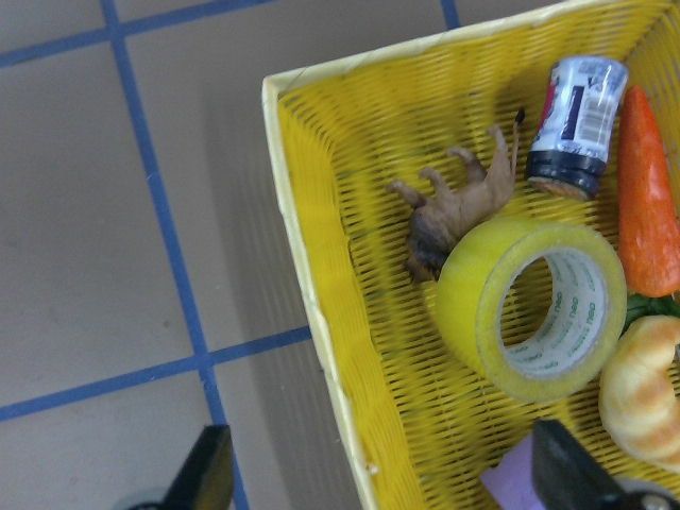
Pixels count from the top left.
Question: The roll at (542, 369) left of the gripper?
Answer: No

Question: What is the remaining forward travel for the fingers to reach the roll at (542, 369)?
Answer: 15.2 centimeters or so.

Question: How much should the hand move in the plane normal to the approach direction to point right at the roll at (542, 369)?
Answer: Move the gripper 11.4 centimeters to the right and 3.0 centimeters down.

